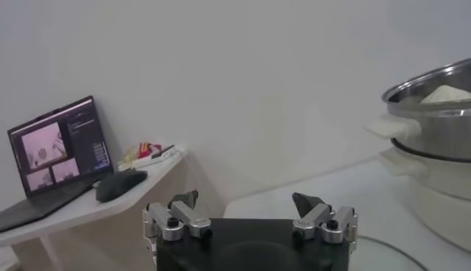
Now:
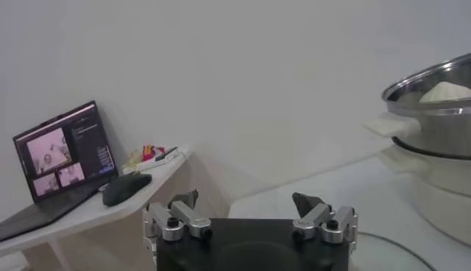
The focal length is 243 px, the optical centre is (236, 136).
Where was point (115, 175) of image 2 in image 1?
[110, 172]
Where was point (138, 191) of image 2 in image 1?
[133, 187]
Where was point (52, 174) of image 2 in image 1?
[46, 169]
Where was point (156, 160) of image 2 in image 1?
[152, 157]
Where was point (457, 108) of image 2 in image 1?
[458, 110]
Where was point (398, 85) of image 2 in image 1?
[399, 87]
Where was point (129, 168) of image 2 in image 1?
[125, 165]
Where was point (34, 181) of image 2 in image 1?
[28, 176]
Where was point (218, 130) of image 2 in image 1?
[216, 129]
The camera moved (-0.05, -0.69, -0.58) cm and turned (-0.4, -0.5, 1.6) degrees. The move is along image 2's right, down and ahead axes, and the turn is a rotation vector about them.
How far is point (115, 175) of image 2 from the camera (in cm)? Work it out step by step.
Same point in image 1: (110, 172)
Lens distortion: small
Corrected for the turn = (110, 172) rotated by (0.4, 0.5, -1.6) degrees = (114, 174)
Parallax in x = 114 - 115 = -1 px, too small to triangulate
Estimated depth ≈ 75.3 cm
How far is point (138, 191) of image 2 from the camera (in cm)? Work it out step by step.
Same point in image 1: (133, 187)
Lens distortion: small
Corrected for the turn = (133, 187) rotated by (0.4, 0.5, -1.6) degrees = (137, 188)
Parallax in y = 188 - 191 = -3 px, too small to triangulate
Estimated depth ≈ 50.6 cm
